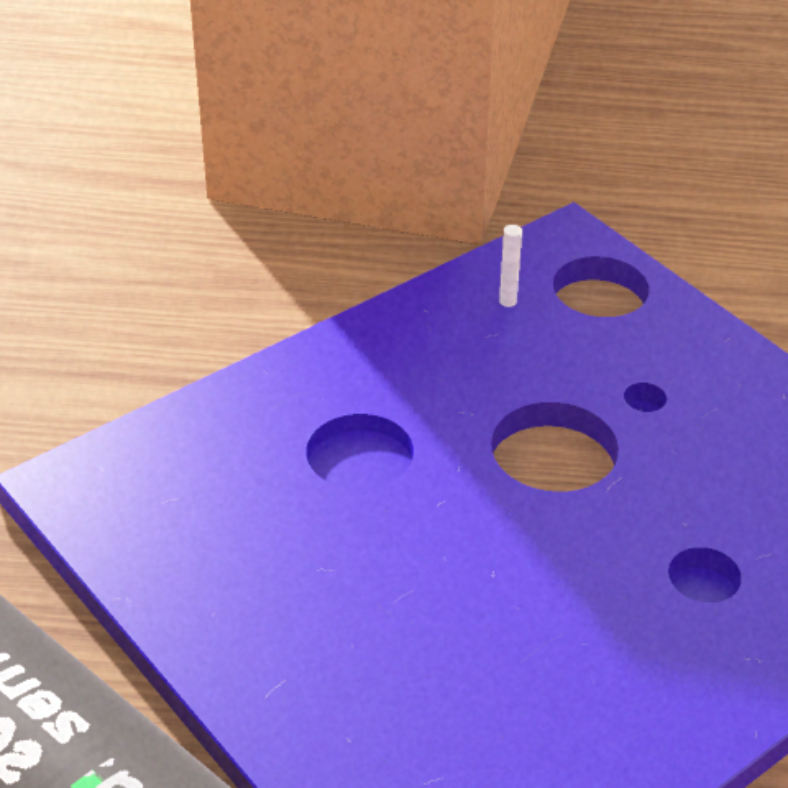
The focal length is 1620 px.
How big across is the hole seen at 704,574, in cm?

1.8

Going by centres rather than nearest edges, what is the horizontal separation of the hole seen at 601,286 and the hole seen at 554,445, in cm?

6.9

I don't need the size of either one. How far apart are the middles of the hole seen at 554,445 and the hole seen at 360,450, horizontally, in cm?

5.1

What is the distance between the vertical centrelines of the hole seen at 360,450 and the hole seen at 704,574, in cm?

9.4

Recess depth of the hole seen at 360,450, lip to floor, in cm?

0.6

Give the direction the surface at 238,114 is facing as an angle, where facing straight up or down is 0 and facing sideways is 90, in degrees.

90

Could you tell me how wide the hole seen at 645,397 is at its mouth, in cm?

1.2

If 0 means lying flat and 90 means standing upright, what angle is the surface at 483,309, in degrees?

0

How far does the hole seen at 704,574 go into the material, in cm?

0.7

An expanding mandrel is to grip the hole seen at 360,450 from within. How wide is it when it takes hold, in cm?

2.8

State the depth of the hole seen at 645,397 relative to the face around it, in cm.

0.7

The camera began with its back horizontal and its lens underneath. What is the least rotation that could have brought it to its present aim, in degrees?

47

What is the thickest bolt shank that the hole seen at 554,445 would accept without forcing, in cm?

3.3

